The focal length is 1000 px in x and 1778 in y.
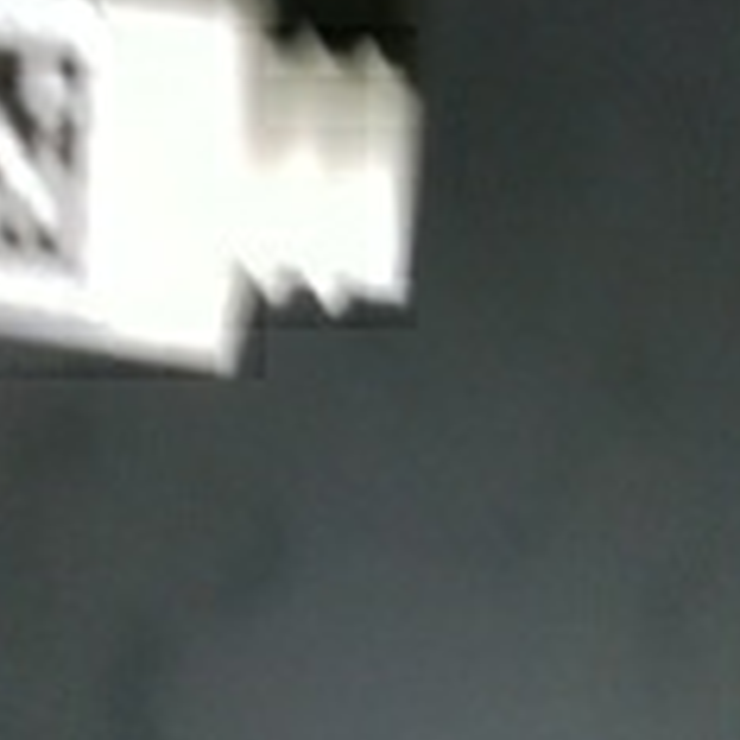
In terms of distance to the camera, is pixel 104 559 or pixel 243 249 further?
pixel 104 559

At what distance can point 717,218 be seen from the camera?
175 mm

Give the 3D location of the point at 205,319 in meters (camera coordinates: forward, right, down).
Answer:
(0.151, -0.025, -0.004)

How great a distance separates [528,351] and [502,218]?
0.015m

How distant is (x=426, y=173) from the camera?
175 millimetres

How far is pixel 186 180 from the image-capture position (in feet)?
0.486

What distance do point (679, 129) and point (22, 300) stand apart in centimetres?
10.9

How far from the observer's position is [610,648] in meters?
0.189

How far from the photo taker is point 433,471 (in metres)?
0.184

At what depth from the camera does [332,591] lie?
0.620 ft

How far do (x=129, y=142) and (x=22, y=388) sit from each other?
0.050 meters

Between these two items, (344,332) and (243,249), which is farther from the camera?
(344,332)

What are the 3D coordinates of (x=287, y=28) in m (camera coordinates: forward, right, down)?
(0.172, -0.014, -0.033)

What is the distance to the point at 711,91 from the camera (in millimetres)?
171

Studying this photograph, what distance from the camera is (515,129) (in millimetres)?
174

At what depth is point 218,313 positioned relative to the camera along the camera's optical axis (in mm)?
151

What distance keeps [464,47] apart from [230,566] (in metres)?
0.069

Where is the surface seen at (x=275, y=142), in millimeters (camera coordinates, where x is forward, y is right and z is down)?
(152, -14, -19)

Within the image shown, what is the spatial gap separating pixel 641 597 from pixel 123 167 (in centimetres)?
10.4

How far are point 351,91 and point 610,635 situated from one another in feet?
0.261
